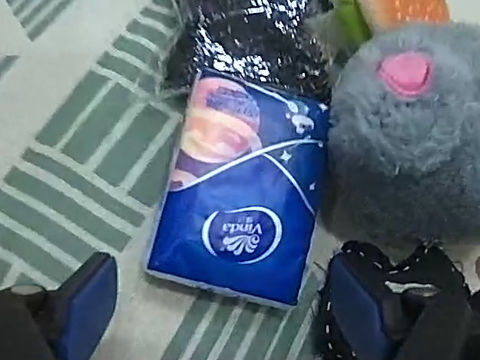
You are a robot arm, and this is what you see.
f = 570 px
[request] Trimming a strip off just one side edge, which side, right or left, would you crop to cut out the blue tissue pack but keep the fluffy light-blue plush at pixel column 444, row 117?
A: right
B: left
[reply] B: left
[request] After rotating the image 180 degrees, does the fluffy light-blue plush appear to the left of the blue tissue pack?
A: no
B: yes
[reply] B: yes
